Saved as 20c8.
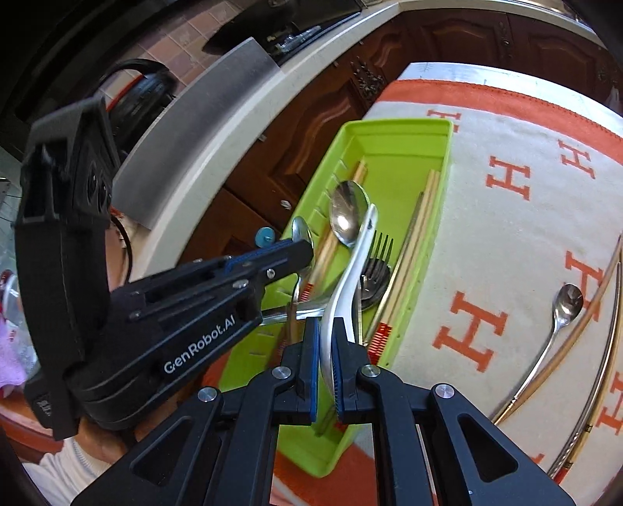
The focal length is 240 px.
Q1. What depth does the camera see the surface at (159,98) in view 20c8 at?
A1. 28.0 cm

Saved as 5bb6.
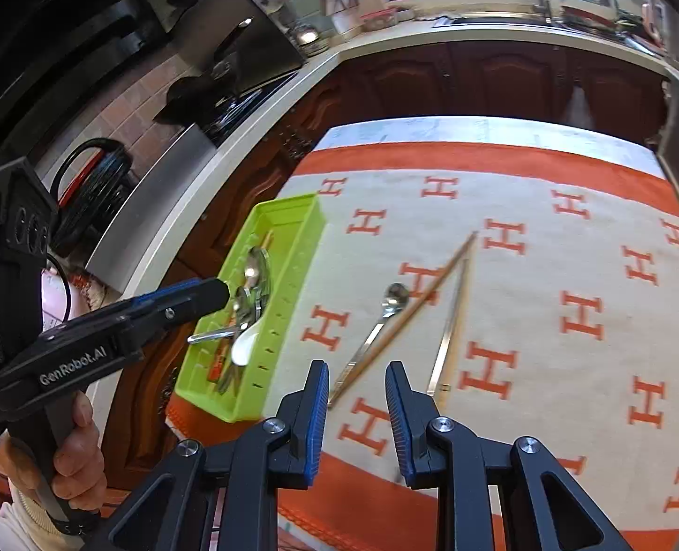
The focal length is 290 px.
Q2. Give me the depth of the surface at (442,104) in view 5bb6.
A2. 79.2 cm

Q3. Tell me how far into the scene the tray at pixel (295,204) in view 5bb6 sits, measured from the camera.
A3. 40.4 cm

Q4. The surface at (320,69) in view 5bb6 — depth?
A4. 68.8 cm

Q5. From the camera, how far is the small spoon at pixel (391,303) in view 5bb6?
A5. 29.0 cm

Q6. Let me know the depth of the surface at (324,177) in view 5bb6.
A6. 47.6 cm

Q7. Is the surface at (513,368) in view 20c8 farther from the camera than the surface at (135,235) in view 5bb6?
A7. no

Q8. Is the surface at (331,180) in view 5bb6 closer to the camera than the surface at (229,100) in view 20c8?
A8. no

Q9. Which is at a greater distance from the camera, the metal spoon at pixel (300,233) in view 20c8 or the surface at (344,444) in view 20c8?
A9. the metal spoon at pixel (300,233) in view 20c8

